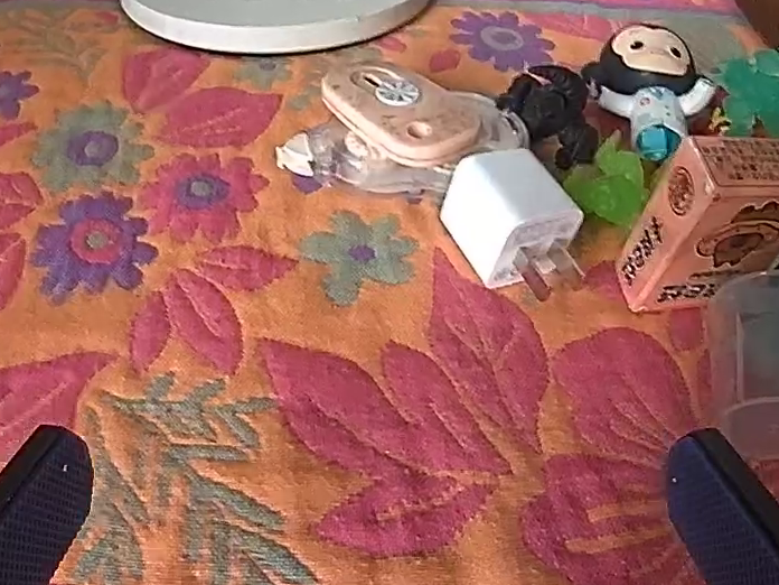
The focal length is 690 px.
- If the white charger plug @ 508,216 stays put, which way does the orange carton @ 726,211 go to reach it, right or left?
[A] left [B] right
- [A] left
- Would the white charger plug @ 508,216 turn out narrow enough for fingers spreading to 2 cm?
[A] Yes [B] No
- [B] No
